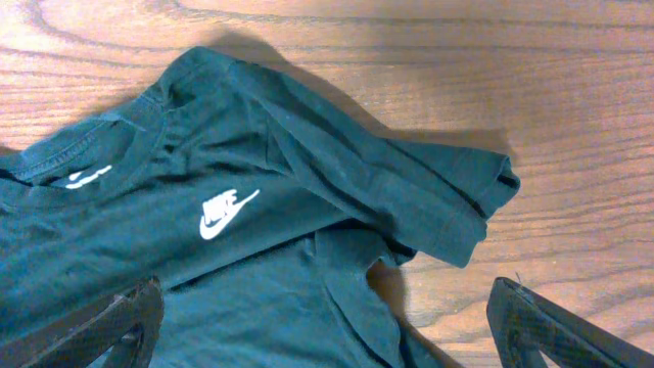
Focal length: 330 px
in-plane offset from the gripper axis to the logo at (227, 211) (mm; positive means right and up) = [-69, -45]
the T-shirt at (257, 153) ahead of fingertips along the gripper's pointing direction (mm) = 144
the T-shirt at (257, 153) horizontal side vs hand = left
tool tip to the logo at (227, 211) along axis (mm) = 133
